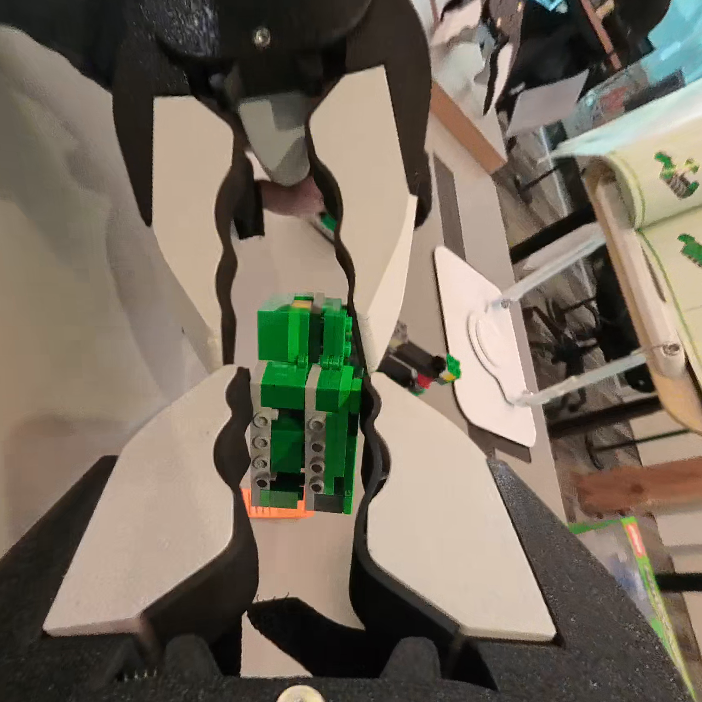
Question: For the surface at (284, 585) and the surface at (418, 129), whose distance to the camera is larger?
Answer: The surface at (284, 585) is further.

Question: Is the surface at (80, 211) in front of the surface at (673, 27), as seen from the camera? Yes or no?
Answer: Yes

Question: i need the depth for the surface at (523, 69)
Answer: 127.6 inches from the camera.

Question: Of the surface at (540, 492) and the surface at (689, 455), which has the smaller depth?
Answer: The surface at (540, 492) is closer.

